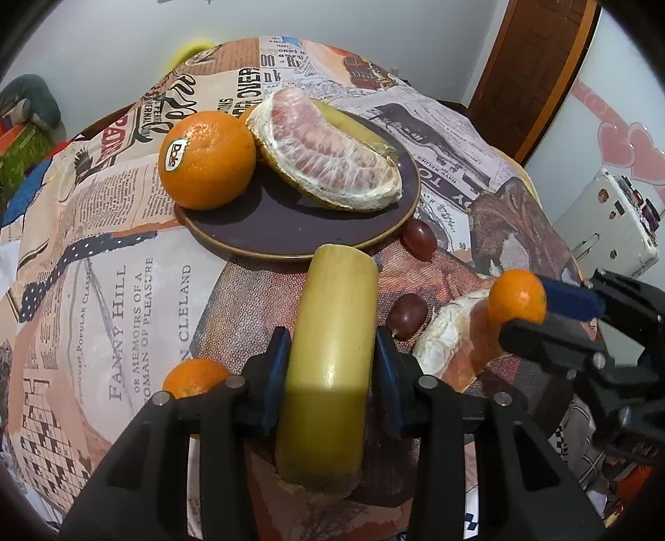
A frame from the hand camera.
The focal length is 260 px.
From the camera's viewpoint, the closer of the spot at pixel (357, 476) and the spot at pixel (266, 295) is the spot at pixel (357, 476).
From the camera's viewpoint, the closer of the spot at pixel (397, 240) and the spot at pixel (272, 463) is the spot at pixel (272, 463).
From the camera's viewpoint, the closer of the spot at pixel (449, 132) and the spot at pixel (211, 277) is the spot at pixel (211, 277).
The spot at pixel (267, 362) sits 4 inches from the camera.
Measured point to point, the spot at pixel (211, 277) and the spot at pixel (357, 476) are 5 inches apart.
